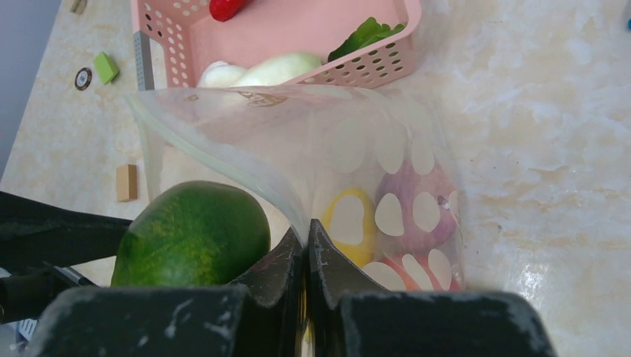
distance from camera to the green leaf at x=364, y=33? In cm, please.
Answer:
30.6 centimetres.
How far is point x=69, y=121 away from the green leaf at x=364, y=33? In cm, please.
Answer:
51.7 centimetres.
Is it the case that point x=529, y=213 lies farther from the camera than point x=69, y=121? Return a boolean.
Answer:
False
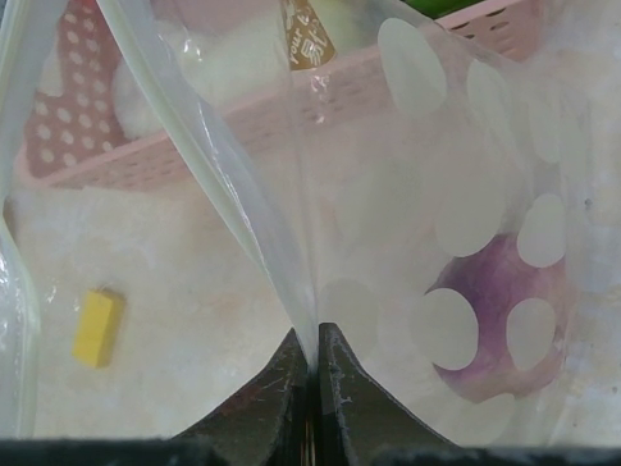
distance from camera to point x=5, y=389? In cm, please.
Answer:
42.9 centimetres.
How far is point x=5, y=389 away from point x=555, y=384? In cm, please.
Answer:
39.5 centimetres.
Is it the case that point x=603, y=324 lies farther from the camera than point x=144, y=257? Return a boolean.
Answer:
False
